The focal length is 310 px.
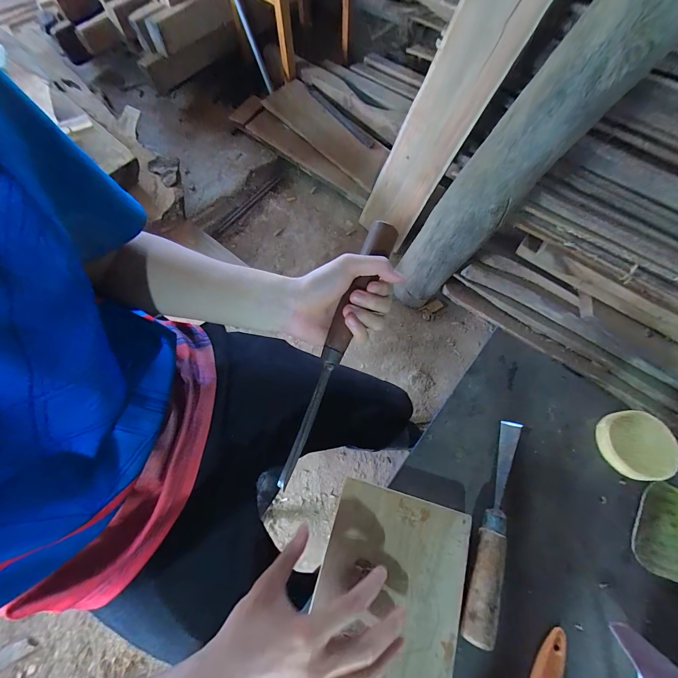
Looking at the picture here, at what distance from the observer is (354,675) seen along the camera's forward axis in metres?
0.258

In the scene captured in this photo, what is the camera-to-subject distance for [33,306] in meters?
0.214

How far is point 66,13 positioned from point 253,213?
1.256 metres

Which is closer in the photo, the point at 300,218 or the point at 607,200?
the point at 607,200

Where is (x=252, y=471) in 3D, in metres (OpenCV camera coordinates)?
(-0.122, 0.188, 0.445)

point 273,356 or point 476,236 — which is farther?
point 476,236

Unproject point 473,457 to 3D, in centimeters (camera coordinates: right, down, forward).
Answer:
(16.6, 14.7, 39.0)

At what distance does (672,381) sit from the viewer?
0.967 meters

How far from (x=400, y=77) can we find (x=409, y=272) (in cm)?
98.3

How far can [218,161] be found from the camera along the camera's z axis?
1475mm

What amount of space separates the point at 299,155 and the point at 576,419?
1.465 metres

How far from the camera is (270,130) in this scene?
140.0 centimetres

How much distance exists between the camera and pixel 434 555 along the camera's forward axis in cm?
33.1

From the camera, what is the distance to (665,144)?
833 mm

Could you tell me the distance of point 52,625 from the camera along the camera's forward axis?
0.933m

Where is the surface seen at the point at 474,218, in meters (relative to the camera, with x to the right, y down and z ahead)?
(0.432, -0.385, 1.002)

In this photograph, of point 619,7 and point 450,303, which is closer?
point 619,7

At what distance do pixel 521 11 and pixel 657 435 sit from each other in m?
1.050

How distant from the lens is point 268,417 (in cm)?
45.4

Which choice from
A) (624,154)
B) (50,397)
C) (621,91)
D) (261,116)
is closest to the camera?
(50,397)

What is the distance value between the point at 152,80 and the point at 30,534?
194.5cm

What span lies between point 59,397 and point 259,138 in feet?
4.935

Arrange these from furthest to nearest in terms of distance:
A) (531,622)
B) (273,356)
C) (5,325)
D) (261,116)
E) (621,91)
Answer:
(261,116) > (621,91) > (273,356) > (531,622) > (5,325)
